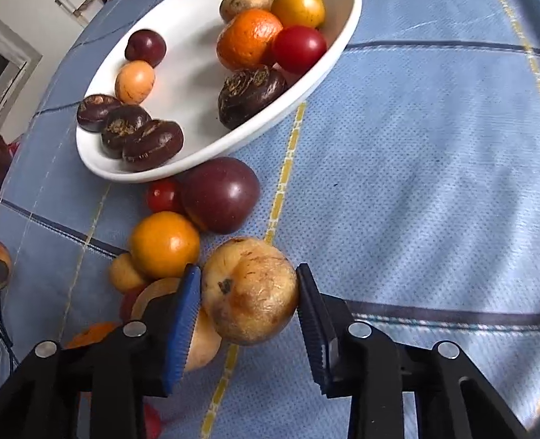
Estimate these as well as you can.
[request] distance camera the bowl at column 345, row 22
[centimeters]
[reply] 14.3 centimeters from the camera.
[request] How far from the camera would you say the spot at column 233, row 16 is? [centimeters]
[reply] That's 18.8 centimeters.
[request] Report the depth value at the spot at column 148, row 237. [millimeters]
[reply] Close to 147 millimeters.
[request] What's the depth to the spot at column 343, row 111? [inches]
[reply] 6.5 inches or so.
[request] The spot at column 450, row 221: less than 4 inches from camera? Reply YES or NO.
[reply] NO
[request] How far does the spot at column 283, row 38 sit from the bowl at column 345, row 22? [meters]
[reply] The distance is about 0.038 meters.
